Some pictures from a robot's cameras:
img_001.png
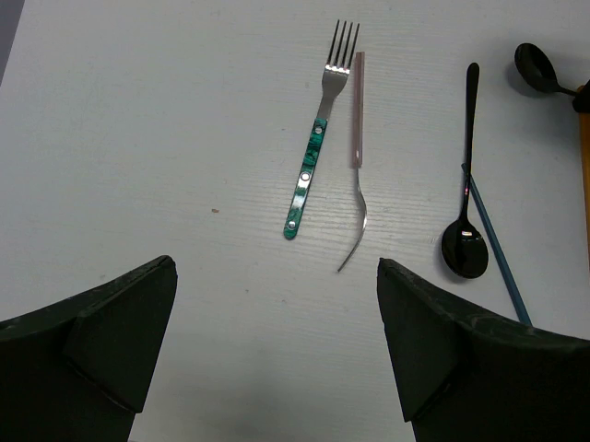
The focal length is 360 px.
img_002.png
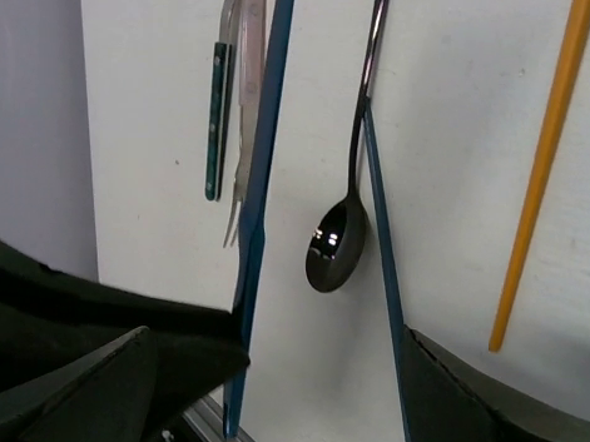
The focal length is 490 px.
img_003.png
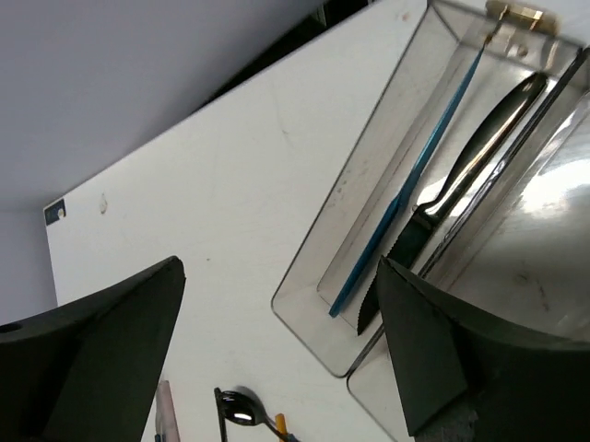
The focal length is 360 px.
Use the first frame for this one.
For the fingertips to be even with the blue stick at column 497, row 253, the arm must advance 9.8 cm.
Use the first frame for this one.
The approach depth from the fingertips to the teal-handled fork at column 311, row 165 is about 16.9 cm.
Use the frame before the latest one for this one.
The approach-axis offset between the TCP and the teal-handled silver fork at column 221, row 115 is 24.0 cm.
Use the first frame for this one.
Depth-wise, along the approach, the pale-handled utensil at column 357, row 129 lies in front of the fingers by 20.5 cm.
